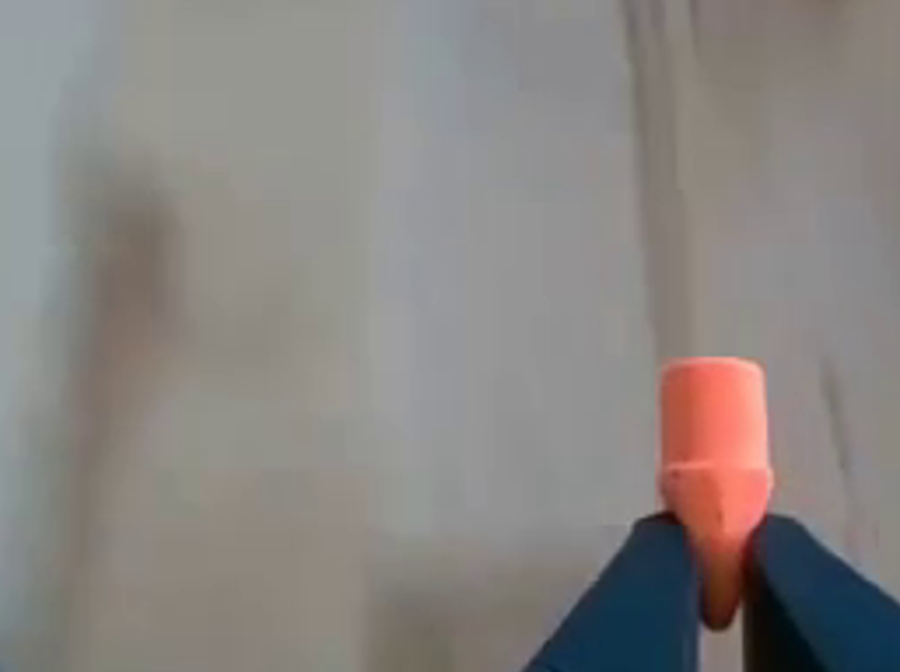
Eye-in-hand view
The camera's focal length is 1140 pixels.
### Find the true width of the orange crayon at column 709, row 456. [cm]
Approximately 1.0 centimetres.

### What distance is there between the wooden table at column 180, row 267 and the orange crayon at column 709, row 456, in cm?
approx 9.3 centimetres

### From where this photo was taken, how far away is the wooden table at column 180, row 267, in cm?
16.1 centimetres.

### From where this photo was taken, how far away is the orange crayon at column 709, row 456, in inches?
About 4.2 inches.

